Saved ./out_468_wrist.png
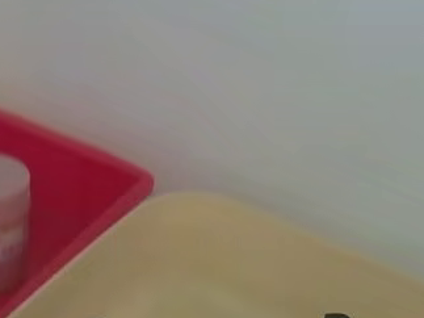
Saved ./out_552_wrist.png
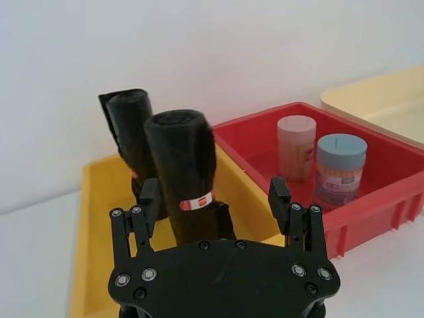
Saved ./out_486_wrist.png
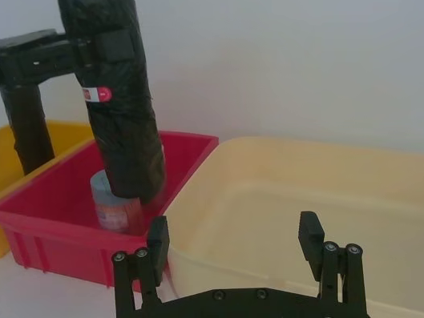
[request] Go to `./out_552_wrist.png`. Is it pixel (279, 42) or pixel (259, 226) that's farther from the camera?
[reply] pixel (279, 42)
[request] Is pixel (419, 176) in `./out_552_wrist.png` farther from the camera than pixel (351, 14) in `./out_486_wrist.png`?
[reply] No
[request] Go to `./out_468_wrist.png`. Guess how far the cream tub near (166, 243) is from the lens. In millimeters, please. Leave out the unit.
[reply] 329
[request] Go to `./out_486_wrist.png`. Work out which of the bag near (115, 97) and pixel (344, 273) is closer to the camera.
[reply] pixel (344, 273)
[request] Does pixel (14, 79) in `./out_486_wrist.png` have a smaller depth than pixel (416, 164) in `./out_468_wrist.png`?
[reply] Yes
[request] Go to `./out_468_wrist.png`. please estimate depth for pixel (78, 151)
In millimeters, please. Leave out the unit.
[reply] 359
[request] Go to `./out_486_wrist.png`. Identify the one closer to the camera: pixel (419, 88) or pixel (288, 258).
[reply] pixel (288, 258)
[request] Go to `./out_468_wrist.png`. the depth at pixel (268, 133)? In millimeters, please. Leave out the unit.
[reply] 376
